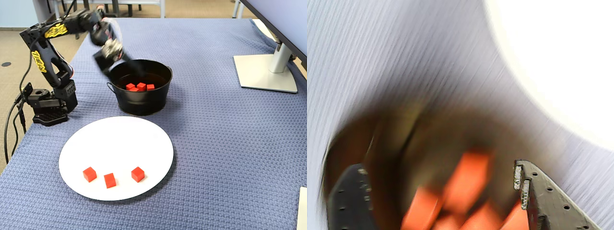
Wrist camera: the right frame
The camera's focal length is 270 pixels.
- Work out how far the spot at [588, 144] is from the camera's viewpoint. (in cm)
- 20.2 centimetres
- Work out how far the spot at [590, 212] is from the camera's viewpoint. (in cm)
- 20.9 centimetres
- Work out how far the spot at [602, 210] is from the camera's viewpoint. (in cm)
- 20.7 centimetres
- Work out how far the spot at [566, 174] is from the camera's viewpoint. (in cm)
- 21.0 centimetres
